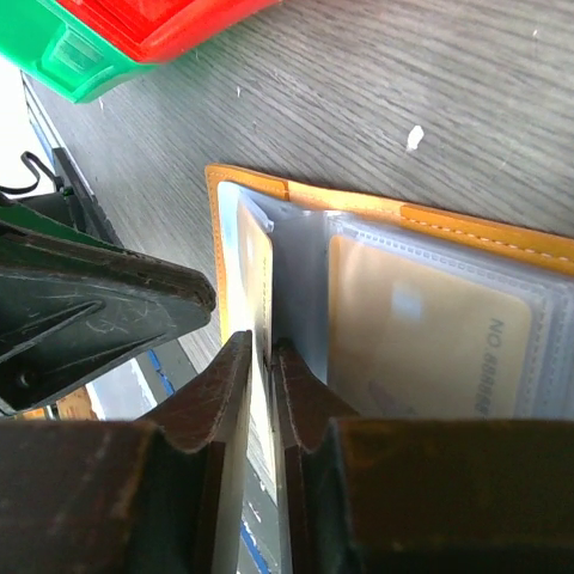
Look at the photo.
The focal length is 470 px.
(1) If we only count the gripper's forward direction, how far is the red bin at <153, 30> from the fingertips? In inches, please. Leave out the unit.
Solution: 2
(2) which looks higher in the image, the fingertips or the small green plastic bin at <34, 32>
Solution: The small green plastic bin at <34, 32>
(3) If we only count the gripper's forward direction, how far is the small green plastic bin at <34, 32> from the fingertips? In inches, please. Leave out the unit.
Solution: 6
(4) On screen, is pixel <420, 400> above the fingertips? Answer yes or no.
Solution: No
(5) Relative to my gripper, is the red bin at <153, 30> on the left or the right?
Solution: left
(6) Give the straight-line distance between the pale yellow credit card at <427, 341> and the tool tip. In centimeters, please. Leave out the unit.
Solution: 6
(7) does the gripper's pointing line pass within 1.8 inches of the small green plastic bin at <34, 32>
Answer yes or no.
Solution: No
